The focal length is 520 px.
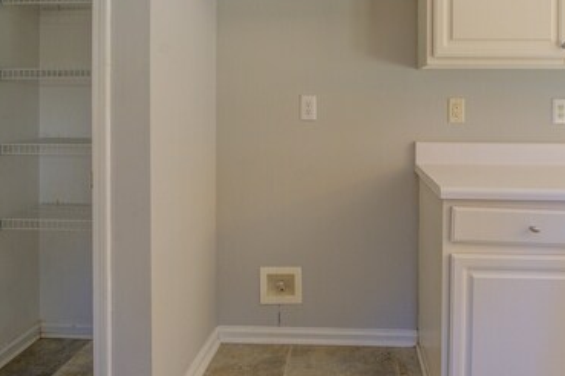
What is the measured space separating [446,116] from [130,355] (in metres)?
1.60

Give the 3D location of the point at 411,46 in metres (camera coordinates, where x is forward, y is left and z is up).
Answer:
(2.31, -0.59, 0.65)

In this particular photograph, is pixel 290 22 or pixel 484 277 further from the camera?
pixel 290 22

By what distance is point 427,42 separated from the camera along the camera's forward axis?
1985 mm

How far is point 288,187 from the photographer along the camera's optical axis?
97.4 inches

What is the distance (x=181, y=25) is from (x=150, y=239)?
80cm

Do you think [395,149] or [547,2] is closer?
[547,2]

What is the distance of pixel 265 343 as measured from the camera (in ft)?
8.37

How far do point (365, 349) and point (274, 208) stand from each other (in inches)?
31.0

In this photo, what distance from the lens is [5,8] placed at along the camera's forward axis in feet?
7.75

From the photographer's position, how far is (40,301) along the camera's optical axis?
8.88ft

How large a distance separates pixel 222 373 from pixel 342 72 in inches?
56.2

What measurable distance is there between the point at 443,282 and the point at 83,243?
1741 millimetres

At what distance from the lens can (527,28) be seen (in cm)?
191

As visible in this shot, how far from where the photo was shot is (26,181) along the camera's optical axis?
2.56 m

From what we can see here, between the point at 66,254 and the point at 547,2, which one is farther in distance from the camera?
the point at 66,254

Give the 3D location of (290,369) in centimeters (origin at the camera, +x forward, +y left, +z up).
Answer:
(230, -4, -78)

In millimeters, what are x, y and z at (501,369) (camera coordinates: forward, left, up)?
(1733, -749, -619)

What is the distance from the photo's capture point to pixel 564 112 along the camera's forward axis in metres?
2.21

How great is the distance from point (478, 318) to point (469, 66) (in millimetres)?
973

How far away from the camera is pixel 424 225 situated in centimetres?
218
